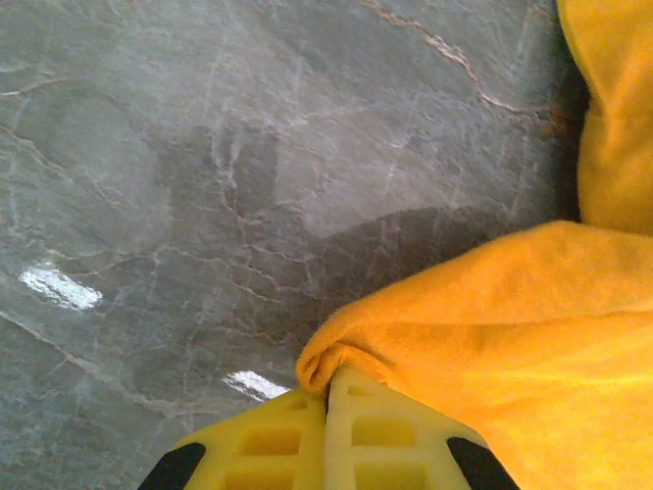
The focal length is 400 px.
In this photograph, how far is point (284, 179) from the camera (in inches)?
4.26

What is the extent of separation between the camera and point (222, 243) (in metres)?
0.107

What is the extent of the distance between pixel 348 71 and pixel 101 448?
12.3 cm

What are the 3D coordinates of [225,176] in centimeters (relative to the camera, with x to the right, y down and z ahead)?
(-2.5, -1.8, 10.5)

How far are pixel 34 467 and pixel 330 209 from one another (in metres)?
0.105

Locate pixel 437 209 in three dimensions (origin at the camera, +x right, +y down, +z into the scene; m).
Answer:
(0.035, -0.011, 0.120)

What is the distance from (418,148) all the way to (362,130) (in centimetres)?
1.8

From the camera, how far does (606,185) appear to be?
111mm

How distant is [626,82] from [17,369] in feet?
0.574

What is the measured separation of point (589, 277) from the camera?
3.89 inches

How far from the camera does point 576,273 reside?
0.328ft

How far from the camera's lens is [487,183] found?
12.3 cm

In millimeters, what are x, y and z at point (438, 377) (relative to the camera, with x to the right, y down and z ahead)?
(31, 35, 107)

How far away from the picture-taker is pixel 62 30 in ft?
0.297

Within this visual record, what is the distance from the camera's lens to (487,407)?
12.0 cm

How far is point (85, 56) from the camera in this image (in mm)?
92

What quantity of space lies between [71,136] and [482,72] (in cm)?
11.1

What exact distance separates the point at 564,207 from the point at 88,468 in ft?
0.538
